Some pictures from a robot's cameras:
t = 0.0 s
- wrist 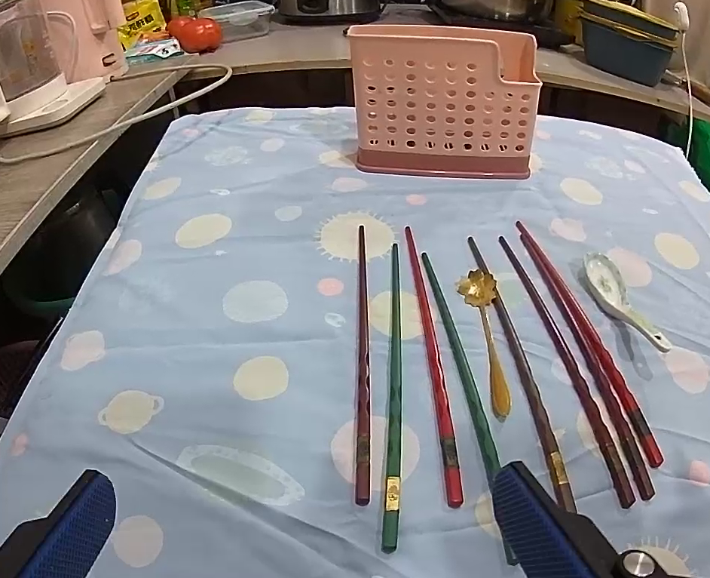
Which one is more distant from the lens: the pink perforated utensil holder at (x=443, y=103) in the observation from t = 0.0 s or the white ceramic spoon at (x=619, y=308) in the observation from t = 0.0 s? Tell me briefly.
The pink perforated utensil holder, by depth.
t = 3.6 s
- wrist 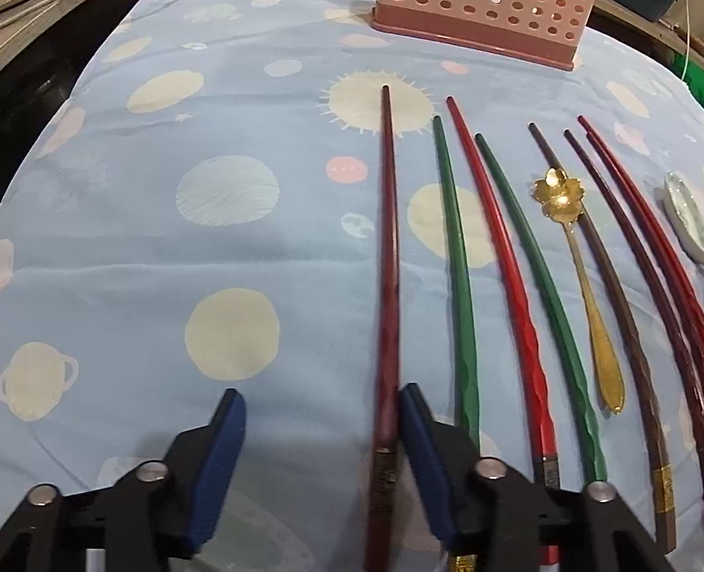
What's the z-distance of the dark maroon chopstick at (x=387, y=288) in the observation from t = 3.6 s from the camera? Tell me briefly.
14.6 cm, roughly.
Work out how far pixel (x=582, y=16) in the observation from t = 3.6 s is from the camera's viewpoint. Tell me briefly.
Roughly 22.8 cm from the viewpoint.
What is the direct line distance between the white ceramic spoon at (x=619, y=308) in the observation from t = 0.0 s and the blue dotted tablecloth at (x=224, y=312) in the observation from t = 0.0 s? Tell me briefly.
It comes to 29.6 cm.
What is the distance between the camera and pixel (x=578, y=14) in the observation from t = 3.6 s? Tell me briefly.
About 22.7 cm.
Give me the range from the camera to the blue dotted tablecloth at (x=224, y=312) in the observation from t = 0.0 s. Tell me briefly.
It's 32.8 cm away.
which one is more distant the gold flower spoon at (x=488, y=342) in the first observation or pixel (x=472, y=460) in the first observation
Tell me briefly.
The gold flower spoon at (x=488, y=342) in the first observation.
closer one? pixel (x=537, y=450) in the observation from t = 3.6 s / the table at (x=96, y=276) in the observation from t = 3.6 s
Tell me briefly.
Pixel (x=537, y=450) in the observation from t = 3.6 s sits closer.
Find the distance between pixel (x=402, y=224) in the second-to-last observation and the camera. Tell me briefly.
About 40.1 cm from the camera.
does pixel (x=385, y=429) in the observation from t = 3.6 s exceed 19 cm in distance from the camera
No
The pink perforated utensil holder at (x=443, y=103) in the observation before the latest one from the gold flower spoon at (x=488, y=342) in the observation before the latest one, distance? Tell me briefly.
Somewhere around 24.1 cm.
